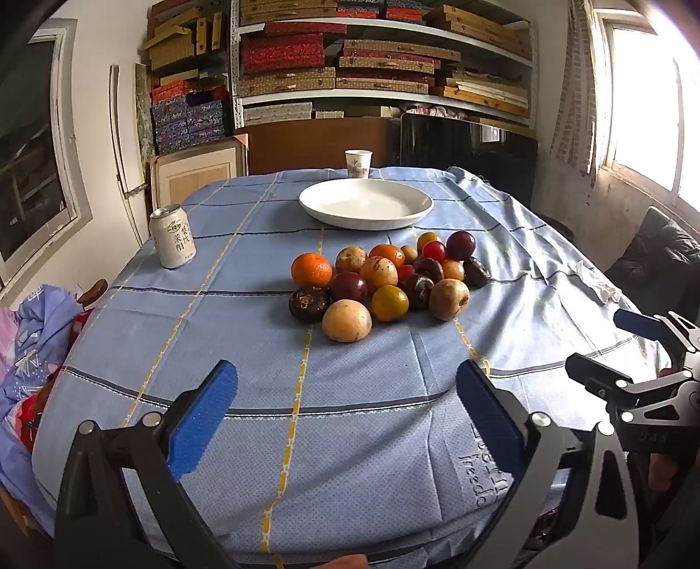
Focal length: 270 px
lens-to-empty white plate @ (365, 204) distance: 54.1 cm.
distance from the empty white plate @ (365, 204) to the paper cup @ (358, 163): 18.7 cm.
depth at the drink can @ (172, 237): 33.3 cm.
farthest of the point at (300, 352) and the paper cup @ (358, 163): The paper cup @ (358, 163).
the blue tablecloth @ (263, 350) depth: 24.2 cm.
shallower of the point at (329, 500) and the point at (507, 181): The point at (329, 500).
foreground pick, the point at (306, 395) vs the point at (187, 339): The point at (306, 395).
